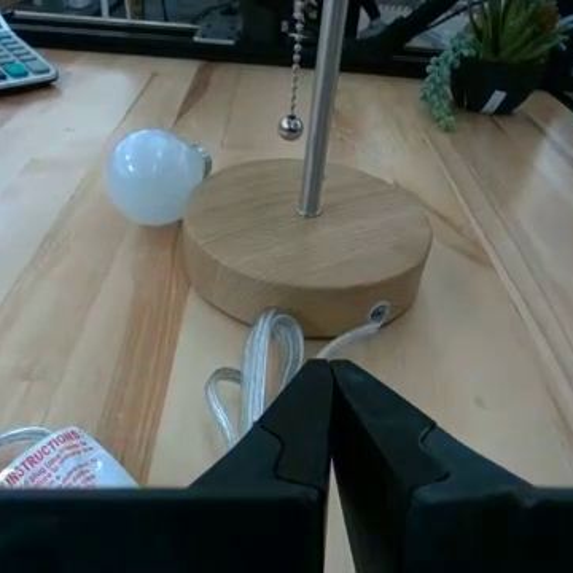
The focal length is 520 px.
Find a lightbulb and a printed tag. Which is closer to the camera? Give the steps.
Lightbulb: at (156, 175), depth ≈ 29.9 cm
Printed tag: at (50, 463), depth ≈ 17.7 cm
Compare the depths: 17.7 < 29.9
Closer: printed tag
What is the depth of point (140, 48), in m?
0.630
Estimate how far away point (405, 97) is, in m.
0.579
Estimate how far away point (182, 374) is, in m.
0.235
